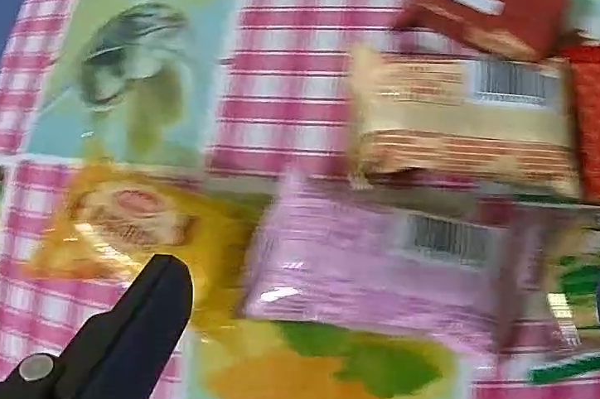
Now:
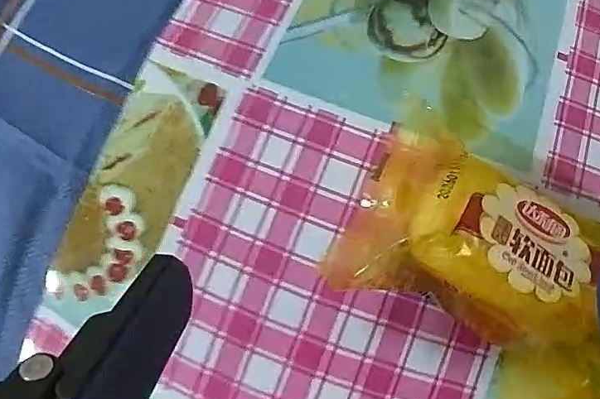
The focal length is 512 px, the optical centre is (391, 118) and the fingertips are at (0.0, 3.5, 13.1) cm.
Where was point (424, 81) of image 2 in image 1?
[116, 120]
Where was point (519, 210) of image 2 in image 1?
[116, 198]
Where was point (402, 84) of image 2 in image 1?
[103, 127]
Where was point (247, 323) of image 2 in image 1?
[32, 323]
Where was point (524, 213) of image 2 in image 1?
[120, 200]
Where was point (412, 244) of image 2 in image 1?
[56, 243]
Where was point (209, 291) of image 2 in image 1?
[11, 306]
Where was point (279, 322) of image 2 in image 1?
[48, 318]
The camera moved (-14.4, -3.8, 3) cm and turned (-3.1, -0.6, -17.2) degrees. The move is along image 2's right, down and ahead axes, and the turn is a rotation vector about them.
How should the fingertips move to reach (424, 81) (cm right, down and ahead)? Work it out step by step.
In image 1: (116, 120)
Lens distortion: too large to triangulate
Estimated depth ≈ 20.7 cm
Right of the camera = (x − centre x) × depth ÷ focal length = (424 − 391) × 20.7 ÷ 512 = 1.3 cm
Down from the camera = (y − centre y) × depth ÷ focal length = (81 − 118) × 20.7 ÷ 512 = -1.5 cm
Offset = (right, down, depth) − fingertips = (1.3, -1.5, 20.7) − (0.0, 3.5, 13.1) = (1.3, -5.0, 7.6) cm
Between the fingers? no
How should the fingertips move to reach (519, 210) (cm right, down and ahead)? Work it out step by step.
In image 1: (116, 198)
Lens distortion: too large to triangulate
Estimated depth ≈ 14.4 cm
Right of the camera ≈ 3.7 cm
Down from the camera ≈ 2.7 cm
Offset = (right, down, depth) − fingertips = (3.7, 2.7, 14.4) − (0.0, 3.5, 13.1) = (3.7, -0.8, 1.3) cm
Between the fingers? maybe
